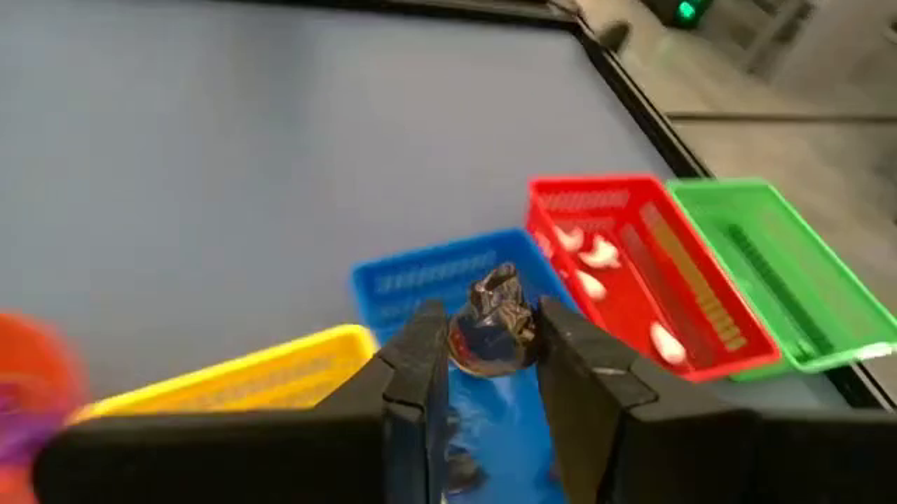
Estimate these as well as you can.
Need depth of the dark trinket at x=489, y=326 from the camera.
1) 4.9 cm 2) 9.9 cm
2
